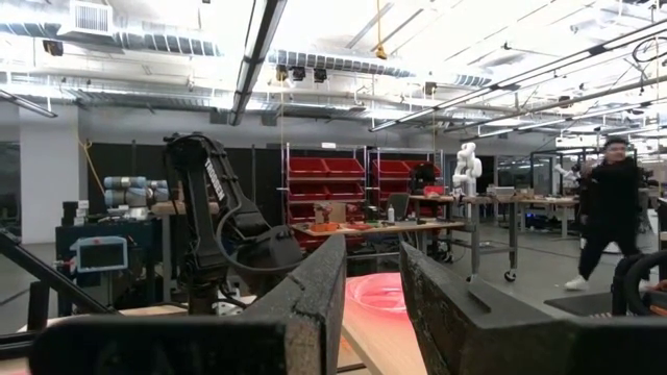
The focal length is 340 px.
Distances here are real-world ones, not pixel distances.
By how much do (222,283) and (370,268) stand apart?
256.5cm

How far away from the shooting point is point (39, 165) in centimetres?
429.2

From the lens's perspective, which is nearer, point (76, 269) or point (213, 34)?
point (76, 269)

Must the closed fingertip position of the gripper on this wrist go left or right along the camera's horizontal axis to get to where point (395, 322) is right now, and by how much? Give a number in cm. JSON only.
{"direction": "right", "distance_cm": 5.2}

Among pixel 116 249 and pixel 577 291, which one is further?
pixel 577 291

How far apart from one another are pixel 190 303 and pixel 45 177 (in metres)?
5.004

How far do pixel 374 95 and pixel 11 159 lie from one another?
4.815m

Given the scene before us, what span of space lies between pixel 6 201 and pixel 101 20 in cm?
270.9

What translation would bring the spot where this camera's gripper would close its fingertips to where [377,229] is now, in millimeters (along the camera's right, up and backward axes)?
(384, -352, -2993)

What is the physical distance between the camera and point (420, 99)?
5.088 meters

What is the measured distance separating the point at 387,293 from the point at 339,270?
0.372 m

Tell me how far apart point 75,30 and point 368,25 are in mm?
2828

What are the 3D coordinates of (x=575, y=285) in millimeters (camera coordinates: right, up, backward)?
(2426, -973, -3358)

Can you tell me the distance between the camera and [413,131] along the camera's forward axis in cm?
541.5

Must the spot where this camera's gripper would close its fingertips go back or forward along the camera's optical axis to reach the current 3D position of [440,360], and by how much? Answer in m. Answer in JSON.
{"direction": "back", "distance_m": 0.037}

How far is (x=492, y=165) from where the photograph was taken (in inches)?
200.68

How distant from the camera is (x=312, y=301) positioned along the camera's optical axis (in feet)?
0.211

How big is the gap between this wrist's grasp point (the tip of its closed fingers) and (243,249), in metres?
0.489

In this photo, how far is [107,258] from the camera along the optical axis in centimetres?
220.8

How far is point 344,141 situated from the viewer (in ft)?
16.883

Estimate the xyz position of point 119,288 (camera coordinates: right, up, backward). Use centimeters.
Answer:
(-157.2, -72.0, -243.5)

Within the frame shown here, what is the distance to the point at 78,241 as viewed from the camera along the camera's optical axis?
2.153 meters

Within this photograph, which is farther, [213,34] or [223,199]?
[213,34]

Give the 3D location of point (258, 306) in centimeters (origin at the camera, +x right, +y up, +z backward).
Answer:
(-1.4, -2.2, -6.2)

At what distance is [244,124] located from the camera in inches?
195.57

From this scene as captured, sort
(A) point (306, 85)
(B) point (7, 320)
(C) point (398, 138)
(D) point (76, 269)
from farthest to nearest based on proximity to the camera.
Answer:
(C) point (398, 138), (A) point (306, 85), (B) point (7, 320), (D) point (76, 269)

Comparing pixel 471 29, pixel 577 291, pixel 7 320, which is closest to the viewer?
pixel 7 320
